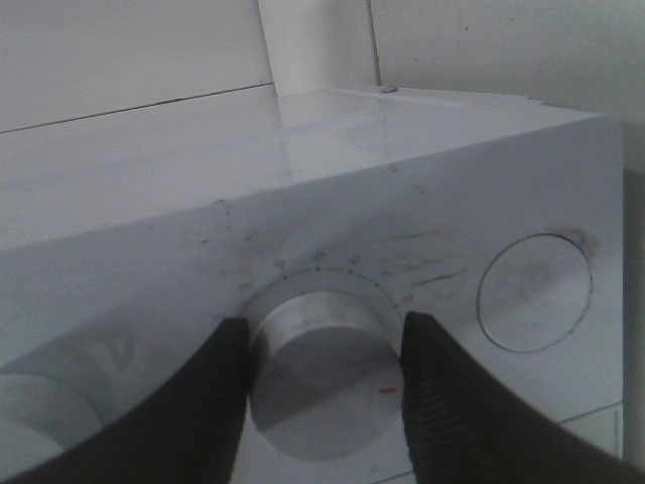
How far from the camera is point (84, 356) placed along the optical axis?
4.69 inches

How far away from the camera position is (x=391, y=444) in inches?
5.73

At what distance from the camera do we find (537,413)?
78mm

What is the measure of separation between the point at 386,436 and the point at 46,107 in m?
0.850

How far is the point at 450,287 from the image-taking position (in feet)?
0.443

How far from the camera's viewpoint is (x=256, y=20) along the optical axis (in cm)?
87.6

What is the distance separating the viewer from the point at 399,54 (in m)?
0.330

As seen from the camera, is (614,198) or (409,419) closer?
(409,419)

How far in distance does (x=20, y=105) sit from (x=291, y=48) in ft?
1.494

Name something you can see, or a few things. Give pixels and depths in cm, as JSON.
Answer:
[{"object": "round button", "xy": [534, 292], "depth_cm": 14.1}]

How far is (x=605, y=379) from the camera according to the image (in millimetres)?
156

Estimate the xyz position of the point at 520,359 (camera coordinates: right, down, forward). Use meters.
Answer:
(0.057, 0.040, 0.147)

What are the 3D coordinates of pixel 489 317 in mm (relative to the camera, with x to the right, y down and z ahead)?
(46, 26, 140)

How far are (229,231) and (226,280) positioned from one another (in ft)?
0.041

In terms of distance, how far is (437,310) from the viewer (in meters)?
0.136

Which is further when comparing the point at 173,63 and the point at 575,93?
the point at 173,63

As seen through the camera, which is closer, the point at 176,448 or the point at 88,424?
the point at 176,448

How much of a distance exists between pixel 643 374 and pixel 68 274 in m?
0.185
